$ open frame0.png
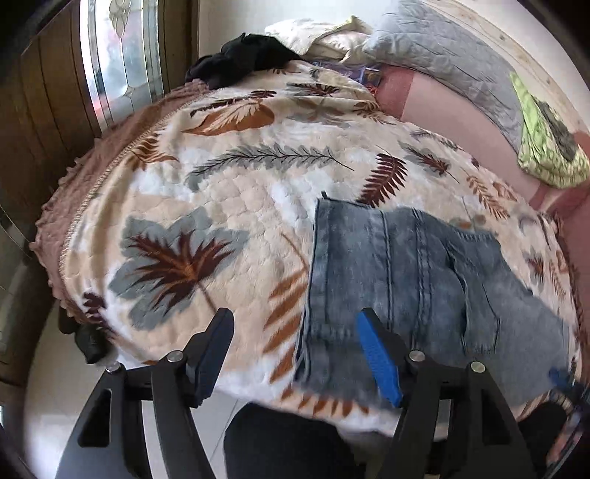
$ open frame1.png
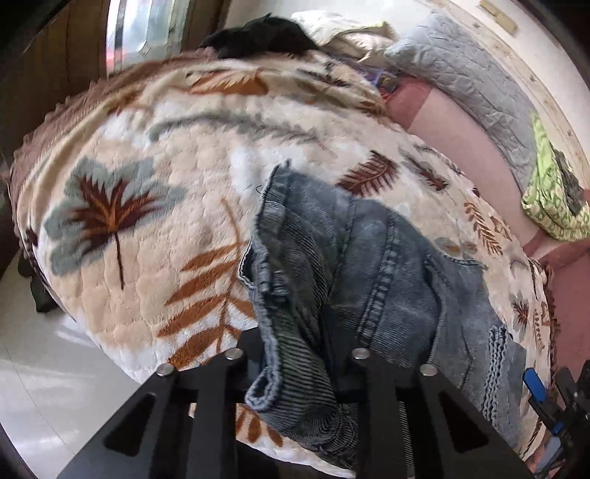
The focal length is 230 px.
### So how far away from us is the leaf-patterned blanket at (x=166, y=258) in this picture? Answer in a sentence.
The camera's distance to the leaf-patterned blanket at (x=166, y=258) comes out to 0.137 m.

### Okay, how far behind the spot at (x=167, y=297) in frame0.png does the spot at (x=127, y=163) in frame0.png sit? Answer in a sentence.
Compared with the spot at (x=167, y=297) in frame0.png, the spot at (x=127, y=163) in frame0.png is farther from the lens by 0.062 m.

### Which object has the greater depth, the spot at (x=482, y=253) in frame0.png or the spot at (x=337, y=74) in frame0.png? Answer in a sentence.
Out of the spot at (x=482, y=253) in frame0.png and the spot at (x=337, y=74) in frame0.png, the one further from the camera is the spot at (x=337, y=74) in frame0.png.

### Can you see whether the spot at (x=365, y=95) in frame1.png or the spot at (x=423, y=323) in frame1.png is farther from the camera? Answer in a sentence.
In terms of distance to the camera, between the spot at (x=365, y=95) in frame1.png and the spot at (x=423, y=323) in frame1.png the larger belongs to the spot at (x=365, y=95) in frame1.png.

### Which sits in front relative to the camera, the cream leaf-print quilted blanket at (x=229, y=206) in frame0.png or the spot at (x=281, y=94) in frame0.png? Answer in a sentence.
In the depth comparison of the cream leaf-print quilted blanket at (x=229, y=206) in frame0.png and the spot at (x=281, y=94) in frame0.png, the closer one is the cream leaf-print quilted blanket at (x=229, y=206) in frame0.png.

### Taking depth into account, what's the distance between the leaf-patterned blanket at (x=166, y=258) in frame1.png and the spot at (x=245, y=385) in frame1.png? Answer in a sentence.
A straight line from the leaf-patterned blanket at (x=166, y=258) in frame1.png to the spot at (x=245, y=385) in frame1.png would be 0.107 m long.

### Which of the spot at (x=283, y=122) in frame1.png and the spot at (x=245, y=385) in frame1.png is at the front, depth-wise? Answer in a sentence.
Between the spot at (x=245, y=385) in frame1.png and the spot at (x=283, y=122) in frame1.png, the nearer to the camera turns out to be the spot at (x=245, y=385) in frame1.png.

